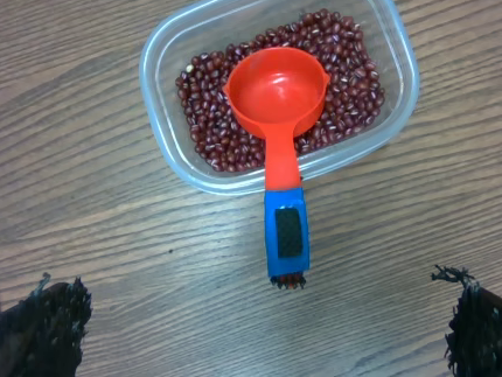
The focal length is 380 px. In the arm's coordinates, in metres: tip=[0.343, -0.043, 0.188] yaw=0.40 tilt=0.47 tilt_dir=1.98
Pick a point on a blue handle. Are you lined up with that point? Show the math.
Blue handle: pixel (286, 230)
Going straight down, the gripper lands at: (275, 240)
Offset right in the picture: about 0.005 m
Offset up in the picture: about 0.004 m
Picture right, in the arm's axes = (cos(yaw), sin(yaw)) = (cos(0.40), sin(0.40)) = (0.921, 0.389)
Picture up, in the arm's axes = (-sin(yaw), cos(yaw)) = (-0.389, 0.921)
Move = offset right * picture right + offset up * picture up = 0.005 * (0.921, 0.389) + 0.004 * (-0.389, 0.921) = (0.003, 0.006) m
Target = tip + move = (0.343, -0.043) + (0.003, 0.006) = (0.346, -0.037) m
Distance to move = sqrt(0.003^2 + 0.006^2) = 0.007 m
Lined up (within 0.02 m)? 0.007 < 0.02, so yes
